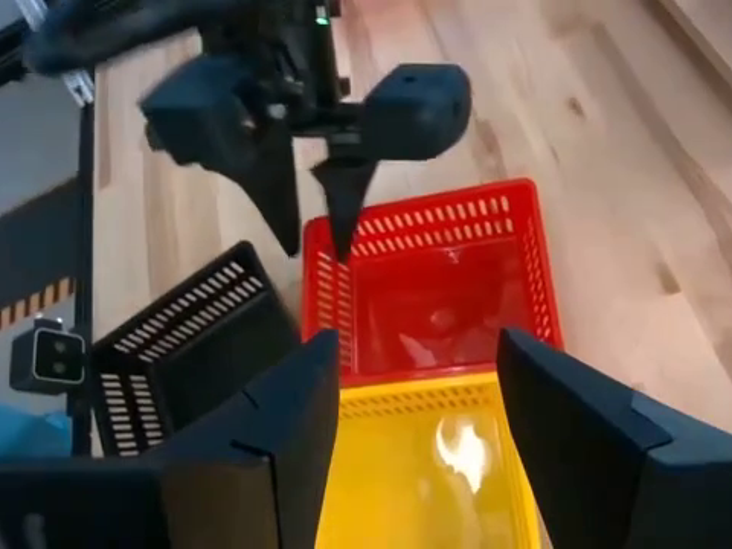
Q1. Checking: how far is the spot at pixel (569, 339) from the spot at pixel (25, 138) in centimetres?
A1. I get 245.6 cm.

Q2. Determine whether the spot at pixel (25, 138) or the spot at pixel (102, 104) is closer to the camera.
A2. Closer: the spot at pixel (102, 104)

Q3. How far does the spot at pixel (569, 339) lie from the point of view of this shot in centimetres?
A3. The spot at pixel (569, 339) sits about 31.3 cm away.

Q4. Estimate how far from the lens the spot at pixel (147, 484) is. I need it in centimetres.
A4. It's about 3.5 cm away.

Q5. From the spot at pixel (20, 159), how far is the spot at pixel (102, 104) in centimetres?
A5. Approximately 189.8 cm.

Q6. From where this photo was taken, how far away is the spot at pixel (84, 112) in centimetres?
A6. About 58.0 cm.

